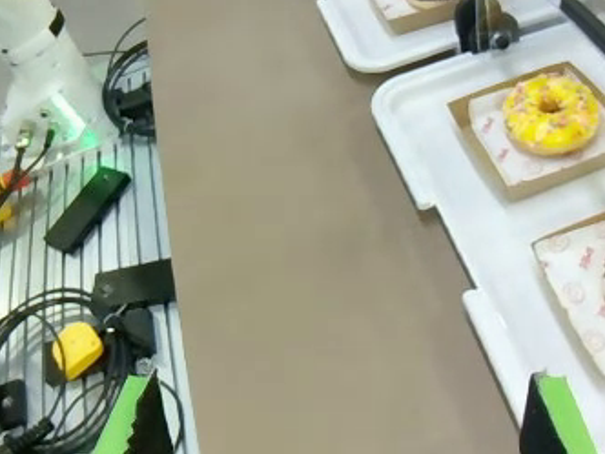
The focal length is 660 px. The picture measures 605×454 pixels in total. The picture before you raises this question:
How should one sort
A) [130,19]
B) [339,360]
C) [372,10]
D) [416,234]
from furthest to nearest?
[130,19] → [372,10] → [416,234] → [339,360]

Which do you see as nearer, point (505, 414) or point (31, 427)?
point (505, 414)

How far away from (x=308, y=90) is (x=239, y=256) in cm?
23.7

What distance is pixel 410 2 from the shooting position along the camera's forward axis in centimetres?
78.5

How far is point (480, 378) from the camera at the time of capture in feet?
1.619

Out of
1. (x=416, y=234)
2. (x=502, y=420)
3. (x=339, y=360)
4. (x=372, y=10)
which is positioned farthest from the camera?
(x=372, y=10)

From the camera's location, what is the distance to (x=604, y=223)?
0.514m

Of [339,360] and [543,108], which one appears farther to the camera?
[543,108]

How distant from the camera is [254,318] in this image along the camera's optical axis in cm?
58.6

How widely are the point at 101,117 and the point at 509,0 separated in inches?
26.37

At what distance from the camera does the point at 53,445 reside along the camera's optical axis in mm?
705

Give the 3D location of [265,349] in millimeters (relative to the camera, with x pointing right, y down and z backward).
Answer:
(-32, 105, -564)

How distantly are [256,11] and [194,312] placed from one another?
48.1 cm

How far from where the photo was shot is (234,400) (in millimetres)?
540

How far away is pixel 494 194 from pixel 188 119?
0.384 m

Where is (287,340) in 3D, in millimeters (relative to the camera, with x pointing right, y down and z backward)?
(-13, 97, -563)

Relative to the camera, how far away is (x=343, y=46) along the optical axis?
0.751m

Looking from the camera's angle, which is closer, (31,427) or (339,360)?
(339,360)

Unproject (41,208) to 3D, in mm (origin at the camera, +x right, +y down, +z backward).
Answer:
(-412, -27, -988)

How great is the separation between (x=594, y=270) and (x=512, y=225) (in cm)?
8.8

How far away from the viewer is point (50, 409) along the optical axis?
74.8 cm

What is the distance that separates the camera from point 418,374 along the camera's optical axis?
1.679 feet

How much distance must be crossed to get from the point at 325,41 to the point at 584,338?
50.4 centimetres
